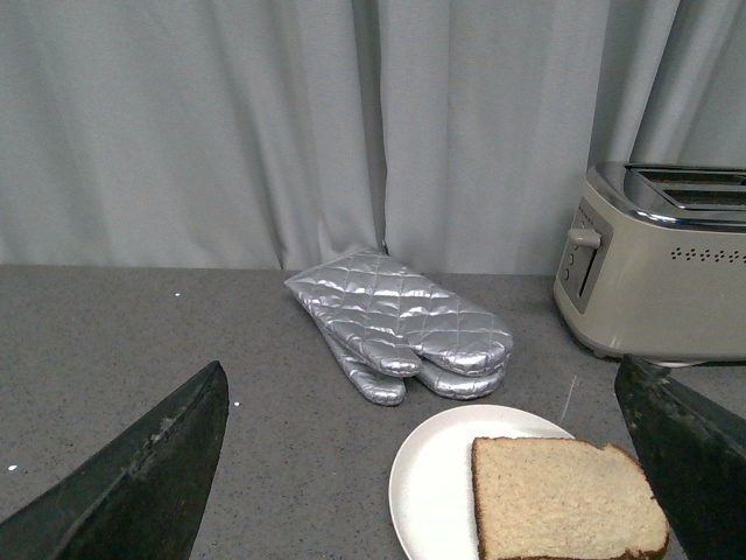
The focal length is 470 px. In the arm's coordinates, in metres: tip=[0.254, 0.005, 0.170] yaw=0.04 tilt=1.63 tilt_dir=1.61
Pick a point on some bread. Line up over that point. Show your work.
Bread: at (565, 503)
Going straight down, the gripper lands: below the picture
Error right in the picture ~ 0.150 m
Error up in the picture ~ 0.164 m
Picture right, in the arm's axes = (cos(yaw), sin(yaw)) = (cos(0.04), sin(0.04)) = (0.999, 0.040)
Picture up, in the arm's axes = (-sin(yaw), cos(yaw)) = (-0.040, 0.999)
Move = error right * picture right + error up * picture up = 0.150 * (0.999, 0.040) + 0.164 * (-0.040, 0.999) = (0.143, 0.170) m
Target = tip + move = (0.254, 0.005) + (0.143, 0.170) = (0.397, 0.175) m
Distance to move = sqrt(0.143**2 + 0.170**2) = 0.222 m
Lined up before moving (within 0.02 m)? 0.222 >= 0.02, so no
